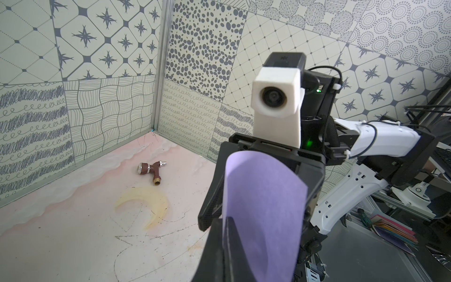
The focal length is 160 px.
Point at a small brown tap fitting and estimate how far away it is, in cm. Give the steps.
Position in the image: (144, 167)
Opposite edges: (138, 166), (158, 173)
Size in pixels = sqrt((158 - 138)^2 + (173 - 166)^2) = 21 px
True size ≈ 7.5 cm
Distance from the camera = focal length * true size / size in pixels = 160 * 7.5 / 21 = 57.1 cm
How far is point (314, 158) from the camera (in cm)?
15.7
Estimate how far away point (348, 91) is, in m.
0.581
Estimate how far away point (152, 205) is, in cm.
50.8
